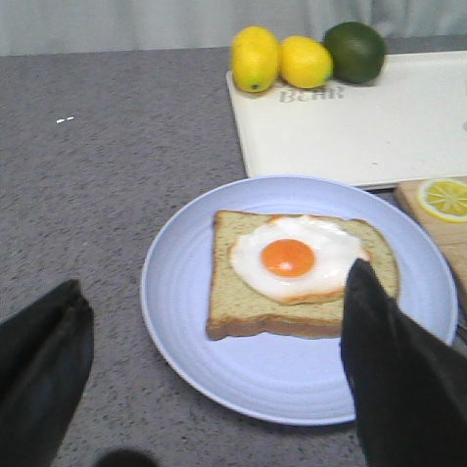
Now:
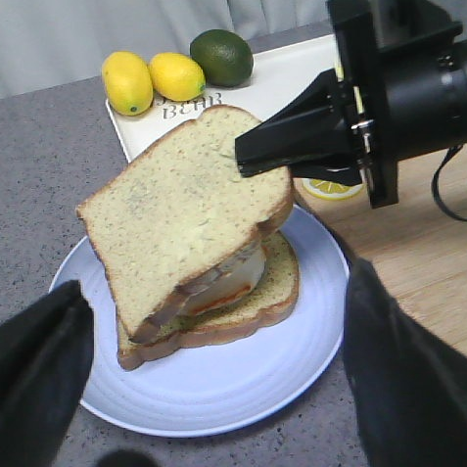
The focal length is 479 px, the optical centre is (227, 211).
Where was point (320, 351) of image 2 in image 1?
hidden
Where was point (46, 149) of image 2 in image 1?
[163, 108]
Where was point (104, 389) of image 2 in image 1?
[186, 351]
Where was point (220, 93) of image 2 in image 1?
[342, 88]
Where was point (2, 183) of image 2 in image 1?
[118, 132]
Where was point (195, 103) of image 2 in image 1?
[314, 92]
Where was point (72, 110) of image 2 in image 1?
[193, 75]
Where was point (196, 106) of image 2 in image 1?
[315, 96]
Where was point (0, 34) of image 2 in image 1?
out of view
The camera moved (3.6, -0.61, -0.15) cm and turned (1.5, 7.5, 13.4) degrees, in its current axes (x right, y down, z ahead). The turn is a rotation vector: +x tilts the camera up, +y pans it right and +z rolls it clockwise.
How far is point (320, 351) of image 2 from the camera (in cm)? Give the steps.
Same point in image 1: hidden, so can't triangulate
Depth by eye ≈ 31.9 cm
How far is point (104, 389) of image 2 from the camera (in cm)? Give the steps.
Same point in image 1: (186, 351)
Lens distortion: small
With the camera's turn undone = (186, 351) rotated by (-1.5, -7.5, -13.4) degrees = (158, 380)
Parallax in x = 158 − 104 = 54 px
Pixels from centre = 158 − 227 = -69 px
Depth = (focal length × move right − pixels from centre × move ahead) ÷ parallax = (479 × 3.6 − (-69) × (-0.15)) ÷ 54 = (1724.4 − 10.35) ÷ 54 = 1714.05 ÷ 54 = 31.7 cm
